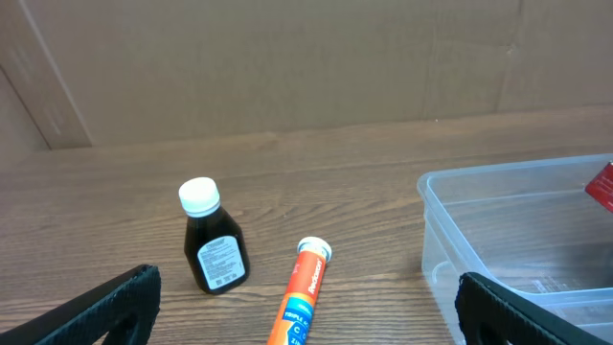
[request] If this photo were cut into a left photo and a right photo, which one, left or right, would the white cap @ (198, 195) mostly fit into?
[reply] left
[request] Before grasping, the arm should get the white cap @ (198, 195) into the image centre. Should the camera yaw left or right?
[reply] left
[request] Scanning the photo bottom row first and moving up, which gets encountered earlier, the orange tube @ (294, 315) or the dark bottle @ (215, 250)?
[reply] the orange tube
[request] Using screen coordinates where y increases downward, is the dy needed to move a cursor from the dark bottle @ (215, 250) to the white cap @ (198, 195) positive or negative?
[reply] negative
